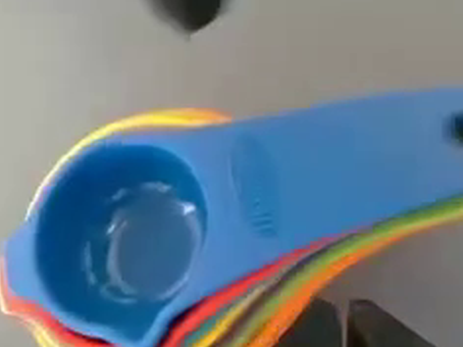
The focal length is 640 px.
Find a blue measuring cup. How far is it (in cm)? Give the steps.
Location: (175, 206)
Edges: (20, 296), (456, 88)
Apparent size = sqrt((456 - 20)^2 + (296 - 88)^2) = 483 px
Physical size: about 12.2 cm
Depth = focal length * physical size / apparent size = 640 * 12.2 / 483 = 16.2 cm
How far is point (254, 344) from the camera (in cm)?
15.9
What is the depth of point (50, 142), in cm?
26.0
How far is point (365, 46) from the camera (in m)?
0.238
